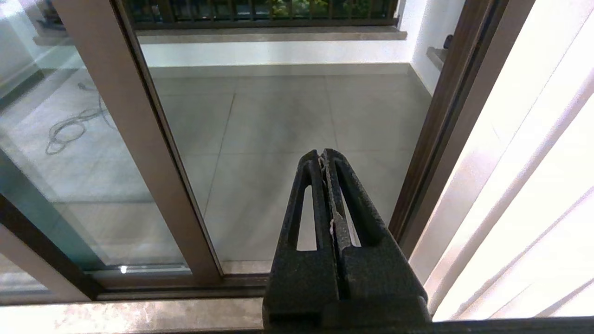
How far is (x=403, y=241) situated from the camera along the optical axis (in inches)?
42.51

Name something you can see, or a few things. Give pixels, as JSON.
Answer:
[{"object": "jamb", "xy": [436, 139]}, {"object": "bottom track", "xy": [162, 288]}]
